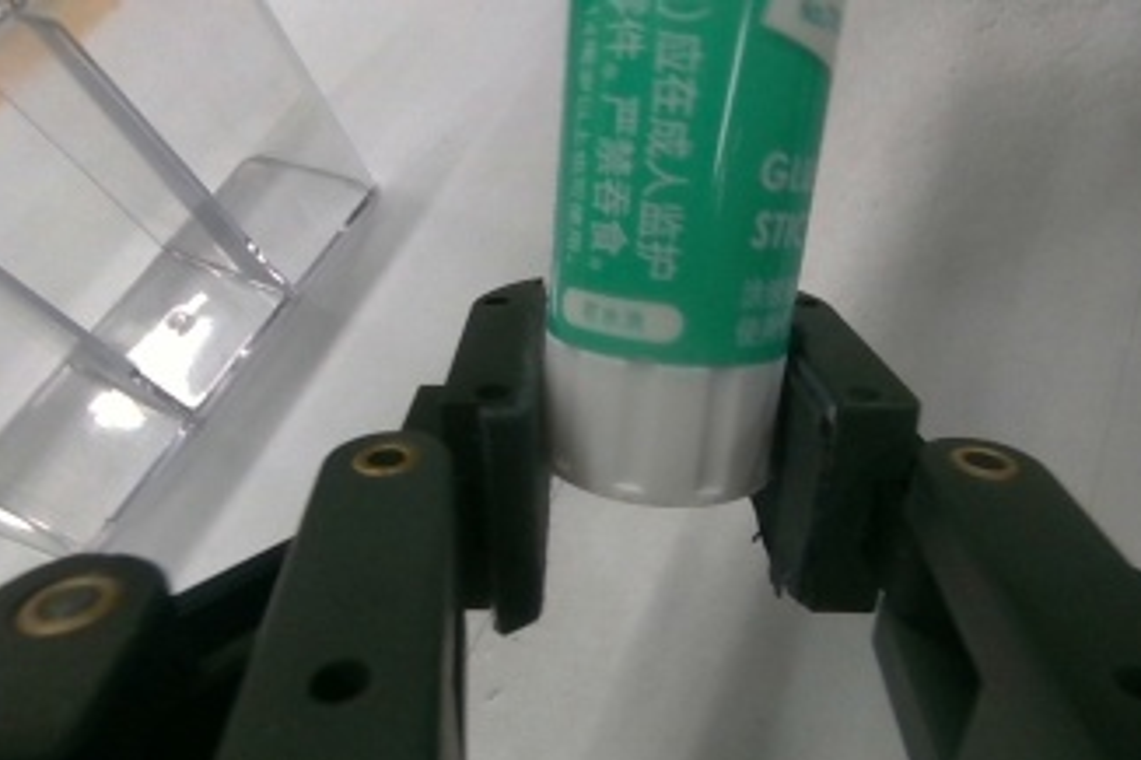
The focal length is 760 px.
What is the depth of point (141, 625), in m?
0.057
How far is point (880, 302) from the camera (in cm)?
16.1
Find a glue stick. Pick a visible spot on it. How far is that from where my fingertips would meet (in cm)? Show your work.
Where the fingertips would meet: pixel (625, 387), depth ≈ 10.8 cm
Glue stick: pixel (698, 75), depth ≈ 7.7 cm
Ahead = object depth - fingertip depth = 7.7 - 10.8 = -3.1 cm
Right of the fingertips ≈ 0.6 cm
Down from the fingertips ≈ -3.0 cm
Distance = √(ahead² + right² + down²) = √((-3.1)² + 0.6² + (-3.0)²) = 4.4 cm
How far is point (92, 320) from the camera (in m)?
0.161
